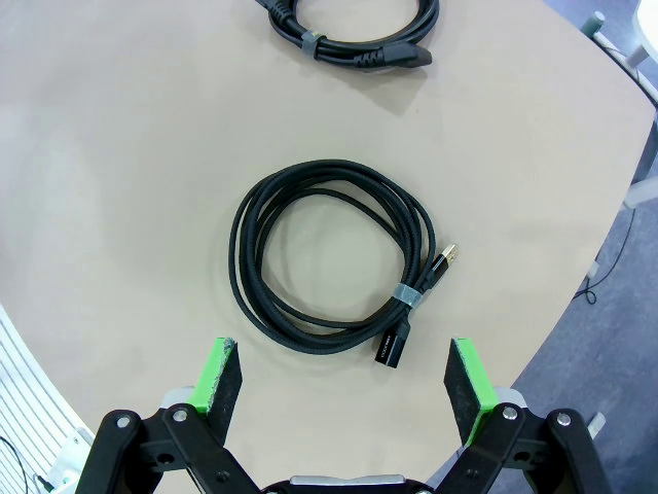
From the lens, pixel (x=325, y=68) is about 27 centimetres away.
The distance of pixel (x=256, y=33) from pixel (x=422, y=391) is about 32 centimetres.
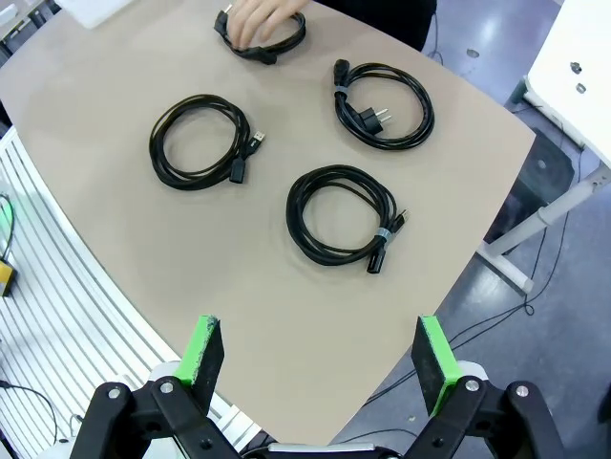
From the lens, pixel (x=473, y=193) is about 44 centimetres away.
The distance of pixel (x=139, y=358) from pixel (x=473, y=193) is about 60 centimetres.
